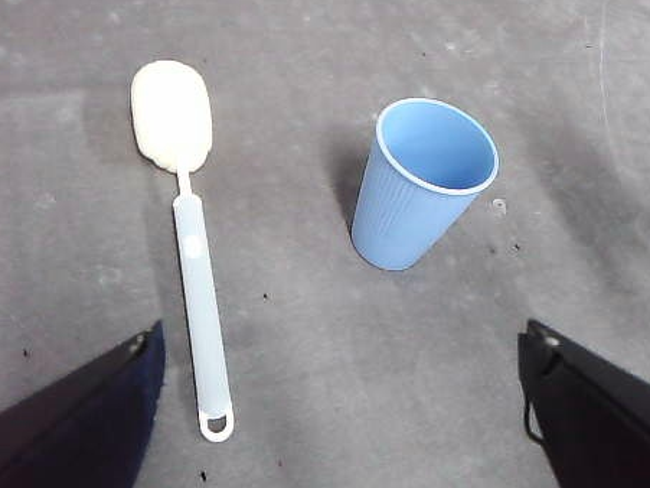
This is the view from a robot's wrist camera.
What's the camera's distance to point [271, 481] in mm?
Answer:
373 mm, roughly.
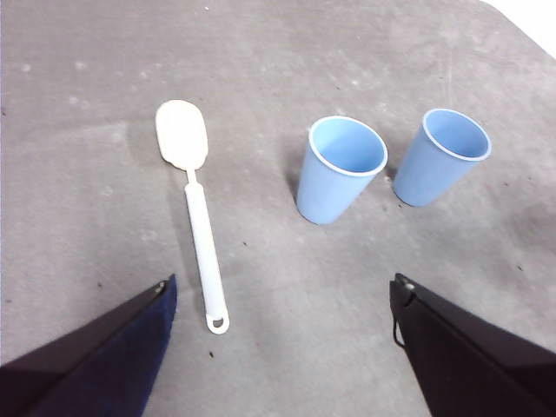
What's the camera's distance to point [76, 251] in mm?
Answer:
380 mm, roughly.
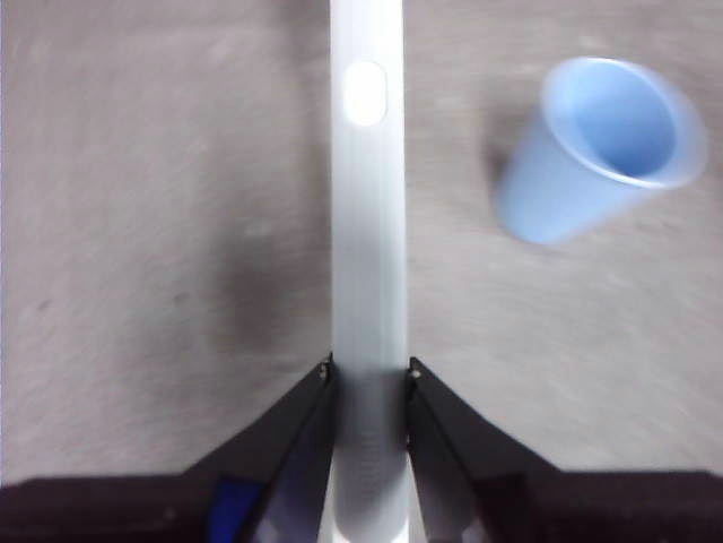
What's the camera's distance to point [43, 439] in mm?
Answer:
269 mm, roughly.
